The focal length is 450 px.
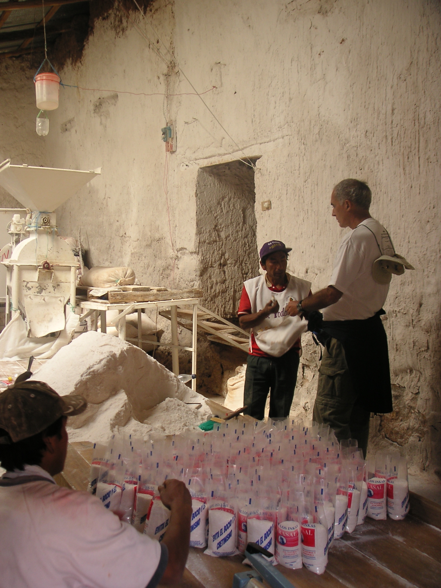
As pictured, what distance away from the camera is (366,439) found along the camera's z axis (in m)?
2.59

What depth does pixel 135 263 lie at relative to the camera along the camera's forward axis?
6.55m

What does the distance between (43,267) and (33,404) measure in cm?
421

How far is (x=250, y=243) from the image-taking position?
5.87 metres

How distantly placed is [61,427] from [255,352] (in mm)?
1761

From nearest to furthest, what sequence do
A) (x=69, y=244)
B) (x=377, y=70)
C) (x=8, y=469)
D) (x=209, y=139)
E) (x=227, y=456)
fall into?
(x=8, y=469) → (x=227, y=456) → (x=377, y=70) → (x=209, y=139) → (x=69, y=244)

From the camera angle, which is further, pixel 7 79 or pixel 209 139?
pixel 7 79

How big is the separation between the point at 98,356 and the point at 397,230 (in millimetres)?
2196

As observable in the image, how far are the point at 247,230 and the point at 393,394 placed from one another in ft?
10.3

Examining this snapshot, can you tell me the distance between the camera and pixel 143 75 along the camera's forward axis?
20.1ft

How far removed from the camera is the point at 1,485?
1.05 metres

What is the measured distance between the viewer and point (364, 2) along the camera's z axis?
333 centimetres

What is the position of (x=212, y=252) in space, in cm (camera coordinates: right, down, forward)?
(-10, -51, 550)

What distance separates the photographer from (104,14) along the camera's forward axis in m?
6.87

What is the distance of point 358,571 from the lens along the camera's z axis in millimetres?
1156

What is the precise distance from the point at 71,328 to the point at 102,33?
475 cm

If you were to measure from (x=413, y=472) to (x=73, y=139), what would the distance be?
25.1 feet

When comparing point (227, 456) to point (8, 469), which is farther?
point (227, 456)

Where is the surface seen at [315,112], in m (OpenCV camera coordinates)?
(0.80, -1.54, 3.80)

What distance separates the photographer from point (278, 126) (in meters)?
4.17

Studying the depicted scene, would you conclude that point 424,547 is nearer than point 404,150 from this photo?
Yes

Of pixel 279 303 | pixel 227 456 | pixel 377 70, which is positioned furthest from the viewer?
pixel 377 70

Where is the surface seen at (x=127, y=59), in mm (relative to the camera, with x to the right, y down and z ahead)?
(-1336, -3372, 6422)
